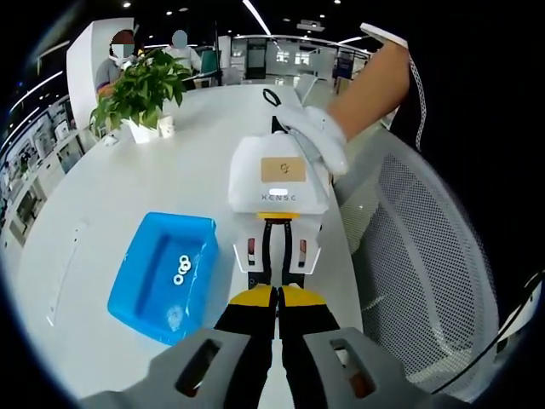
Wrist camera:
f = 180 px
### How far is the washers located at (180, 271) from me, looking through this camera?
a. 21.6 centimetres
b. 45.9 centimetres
a.

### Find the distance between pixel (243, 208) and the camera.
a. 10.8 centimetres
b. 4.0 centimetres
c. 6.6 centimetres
a.

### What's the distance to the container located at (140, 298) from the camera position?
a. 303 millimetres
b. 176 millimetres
b.

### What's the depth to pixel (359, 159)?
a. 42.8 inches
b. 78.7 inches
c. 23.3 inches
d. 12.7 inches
d.

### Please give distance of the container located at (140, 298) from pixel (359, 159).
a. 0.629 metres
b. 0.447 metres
b.

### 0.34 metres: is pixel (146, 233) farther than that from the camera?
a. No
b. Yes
a.

